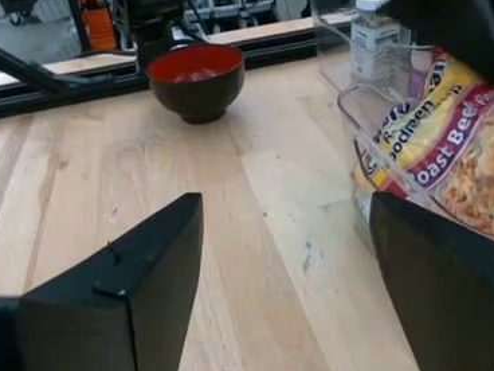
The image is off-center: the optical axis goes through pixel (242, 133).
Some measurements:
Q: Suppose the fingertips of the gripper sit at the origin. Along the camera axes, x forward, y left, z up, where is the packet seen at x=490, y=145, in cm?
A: (10.0, -10.9, 1.3)
